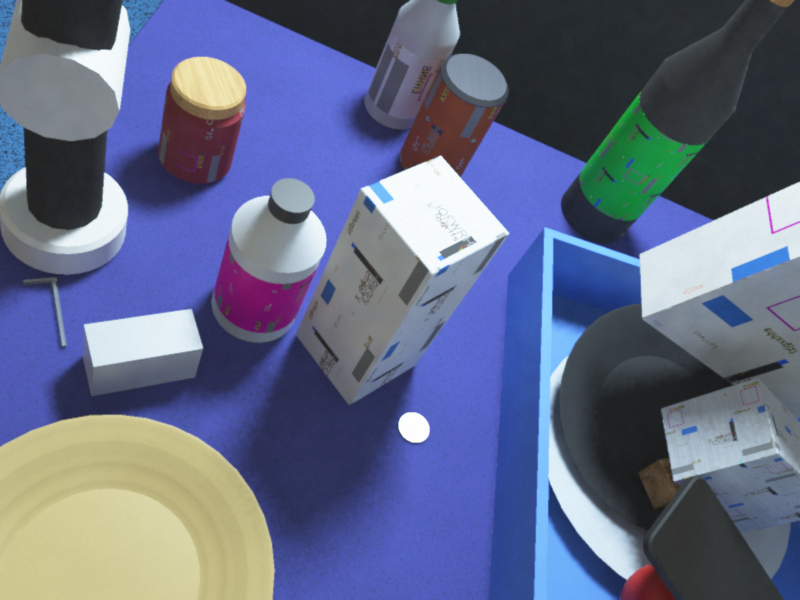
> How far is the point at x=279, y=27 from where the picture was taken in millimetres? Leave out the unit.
870
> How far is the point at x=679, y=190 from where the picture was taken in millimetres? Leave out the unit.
1103
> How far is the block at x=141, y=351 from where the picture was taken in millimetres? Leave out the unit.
568
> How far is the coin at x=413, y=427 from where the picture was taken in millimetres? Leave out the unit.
656
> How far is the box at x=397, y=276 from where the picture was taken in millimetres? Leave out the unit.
533
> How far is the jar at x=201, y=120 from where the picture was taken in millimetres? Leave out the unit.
656
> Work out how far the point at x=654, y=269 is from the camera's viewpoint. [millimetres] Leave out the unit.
638
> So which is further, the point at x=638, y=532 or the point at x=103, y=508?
point at x=638, y=532
